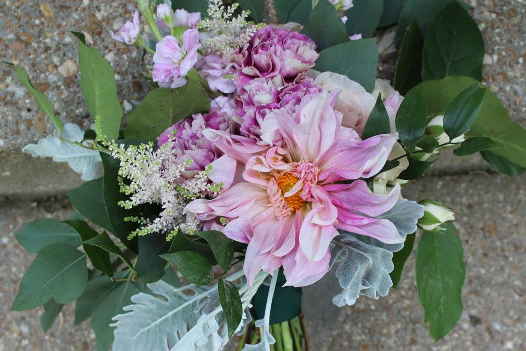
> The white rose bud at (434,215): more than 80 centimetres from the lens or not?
No.
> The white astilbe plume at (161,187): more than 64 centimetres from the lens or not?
No.
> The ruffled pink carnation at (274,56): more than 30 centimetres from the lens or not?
Yes.
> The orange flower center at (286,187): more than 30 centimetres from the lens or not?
Yes.
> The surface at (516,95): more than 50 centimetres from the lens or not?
Yes.
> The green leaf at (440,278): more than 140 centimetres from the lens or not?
No.
